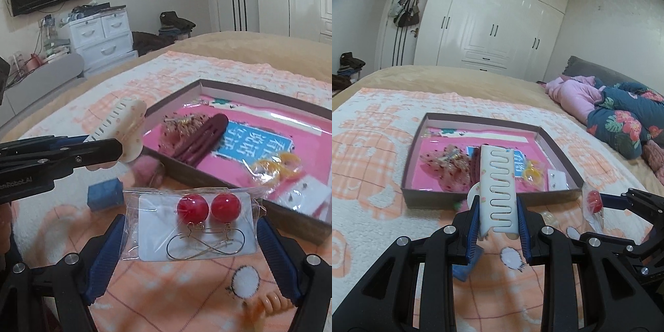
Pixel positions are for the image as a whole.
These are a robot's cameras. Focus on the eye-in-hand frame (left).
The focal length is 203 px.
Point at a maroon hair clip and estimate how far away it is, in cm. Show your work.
Location: (201, 142)
Edge pixels: (194, 132), (212, 151)
Apparent size = √((212 - 194)² + (151 - 132)²) = 26 px
Actual size ≈ 3.6 cm
Depth = focal length × actual size / apparent size = 203 × 3.6 / 26 = 28.1 cm
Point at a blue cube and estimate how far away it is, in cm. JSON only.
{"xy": [105, 194], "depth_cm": 20.9}
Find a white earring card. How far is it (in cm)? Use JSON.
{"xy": [300, 195], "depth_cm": 19.6}
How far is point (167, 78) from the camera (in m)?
0.526
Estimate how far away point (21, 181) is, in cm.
8.3
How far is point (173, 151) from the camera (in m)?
0.272
